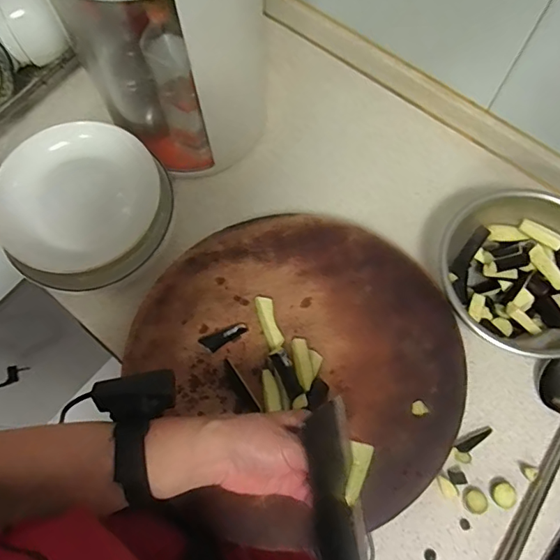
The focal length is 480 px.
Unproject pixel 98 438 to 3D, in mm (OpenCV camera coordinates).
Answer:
(-146, 127, 380)

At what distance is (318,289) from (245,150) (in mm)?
241

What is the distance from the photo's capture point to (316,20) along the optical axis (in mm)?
712

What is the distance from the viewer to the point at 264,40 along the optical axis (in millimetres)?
719

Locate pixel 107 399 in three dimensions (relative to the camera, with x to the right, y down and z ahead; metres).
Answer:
(-0.147, 0.102, 0.404)

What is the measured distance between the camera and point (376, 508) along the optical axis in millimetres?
515

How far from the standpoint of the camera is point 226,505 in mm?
508

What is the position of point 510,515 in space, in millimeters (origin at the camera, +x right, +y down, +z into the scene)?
(257, 263, 536)

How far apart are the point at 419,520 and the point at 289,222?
386mm

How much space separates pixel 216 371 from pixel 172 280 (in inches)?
5.06

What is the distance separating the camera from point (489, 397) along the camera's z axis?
58.6 centimetres

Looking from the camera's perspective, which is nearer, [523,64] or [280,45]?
[523,64]

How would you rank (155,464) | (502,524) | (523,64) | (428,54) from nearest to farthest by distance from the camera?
(155,464) < (502,524) < (523,64) < (428,54)

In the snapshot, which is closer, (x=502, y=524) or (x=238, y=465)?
(x=238, y=465)

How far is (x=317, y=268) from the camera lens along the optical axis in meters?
0.60

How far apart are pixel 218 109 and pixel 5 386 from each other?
1.800 feet

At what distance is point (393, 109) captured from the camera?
72.2cm

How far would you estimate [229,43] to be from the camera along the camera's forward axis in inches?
21.82

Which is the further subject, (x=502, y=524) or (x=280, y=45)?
(x=280, y=45)

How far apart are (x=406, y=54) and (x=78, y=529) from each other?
0.69 m

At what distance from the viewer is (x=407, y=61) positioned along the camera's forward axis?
69.1 centimetres

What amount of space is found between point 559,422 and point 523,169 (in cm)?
32.8

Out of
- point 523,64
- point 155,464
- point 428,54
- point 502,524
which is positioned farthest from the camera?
point 428,54
